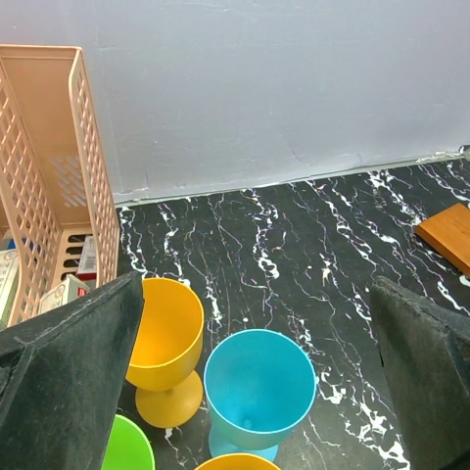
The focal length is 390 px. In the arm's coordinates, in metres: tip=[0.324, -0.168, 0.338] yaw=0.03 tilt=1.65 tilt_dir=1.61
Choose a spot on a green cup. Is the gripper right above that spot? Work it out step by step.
Green cup: at (127, 452)
Where the gripper would land: (226, 431)
Error right in the picture ≈ -0.068 m
Error up in the picture ≈ -0.011 m
Picture right, in the arm's axes = (cos(yaw), sin(yaw)) = (cos(0.03), sin(0.03)) = (1.000, 0.030)
Picture up, in the arm's axes = (-sin(yaw), cos(yaw)) = (-0.030, 1.000)
Move = error right * picture right + error up * picture up = -0.068 * (1.000, 0.030) + (-0.011) * (-0.030, 1.000) = (-0.068, -0.013) m
New position = tip + move = (0.324, -0.168) + (-0.068, -0.013) = (0.256, -0.181) m
Length of the move = sqrt((-0.068)^2 + (-0.013)^2) = 0.069 m
Lined up (within 0.02 m)? 0.069 >= 0.02, so no
